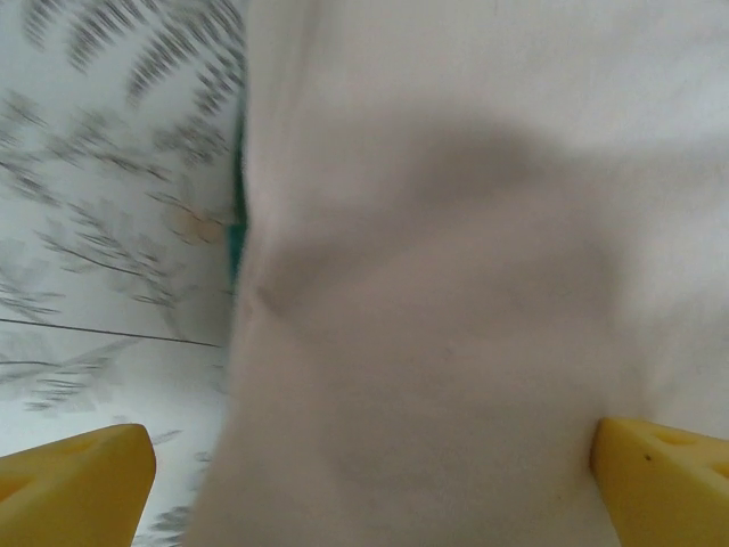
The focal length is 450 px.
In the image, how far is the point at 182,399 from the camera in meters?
0.14

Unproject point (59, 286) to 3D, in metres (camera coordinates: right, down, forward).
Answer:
(-0.092, 0.004, 0.131)

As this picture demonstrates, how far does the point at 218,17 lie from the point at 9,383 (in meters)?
0.14

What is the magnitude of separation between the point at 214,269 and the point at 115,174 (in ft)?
0.14

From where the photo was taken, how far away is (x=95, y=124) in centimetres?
13.8

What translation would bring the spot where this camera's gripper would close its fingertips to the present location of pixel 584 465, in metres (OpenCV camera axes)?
(0.046, 0.006, 0.003)

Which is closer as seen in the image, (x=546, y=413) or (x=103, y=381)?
(x=546, y=413)

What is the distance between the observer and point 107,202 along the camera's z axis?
0.453 ft

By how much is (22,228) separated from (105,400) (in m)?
0.06

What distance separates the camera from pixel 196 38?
153 millimetres

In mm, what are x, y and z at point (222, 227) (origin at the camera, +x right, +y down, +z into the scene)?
(-49, -16, 151)

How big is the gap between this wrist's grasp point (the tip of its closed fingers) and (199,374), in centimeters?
7.6

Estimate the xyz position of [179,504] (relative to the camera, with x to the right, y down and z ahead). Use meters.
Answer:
(-0.059, 0.073, 0.139)

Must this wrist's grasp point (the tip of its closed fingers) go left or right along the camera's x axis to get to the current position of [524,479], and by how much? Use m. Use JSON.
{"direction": "right", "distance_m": 0.032}

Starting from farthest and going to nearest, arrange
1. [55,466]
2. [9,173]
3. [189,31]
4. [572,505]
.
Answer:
[189,31] > [9,173] > [572,505] > [55,466]

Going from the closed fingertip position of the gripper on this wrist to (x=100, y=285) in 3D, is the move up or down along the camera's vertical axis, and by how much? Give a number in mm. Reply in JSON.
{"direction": "up", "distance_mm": 32}

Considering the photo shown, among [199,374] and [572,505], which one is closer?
[572,505]

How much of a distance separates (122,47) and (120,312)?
8.6 cm

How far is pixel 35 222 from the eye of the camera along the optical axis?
130 millimetres

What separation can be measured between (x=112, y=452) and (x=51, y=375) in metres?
0.07

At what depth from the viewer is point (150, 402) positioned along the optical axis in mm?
138

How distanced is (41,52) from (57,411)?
4.26 inches

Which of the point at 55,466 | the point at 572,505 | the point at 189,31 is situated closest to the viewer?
the point at 55,466

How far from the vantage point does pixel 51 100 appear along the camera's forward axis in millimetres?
134

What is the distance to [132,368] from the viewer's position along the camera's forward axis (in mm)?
137

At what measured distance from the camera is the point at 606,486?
9.0 cm
